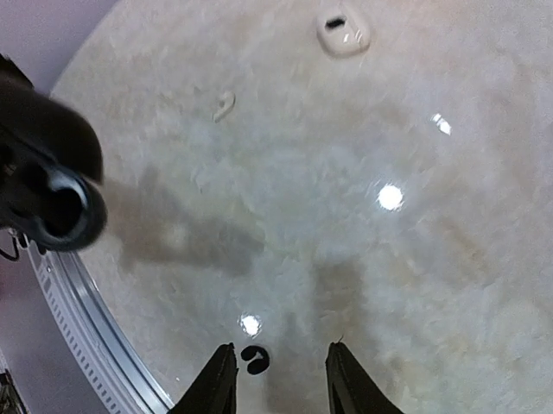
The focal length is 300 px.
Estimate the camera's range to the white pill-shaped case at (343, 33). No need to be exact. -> 9 in
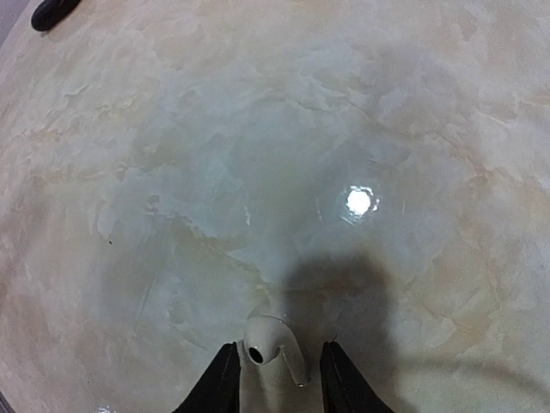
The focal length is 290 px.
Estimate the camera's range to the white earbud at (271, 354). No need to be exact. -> 4 in
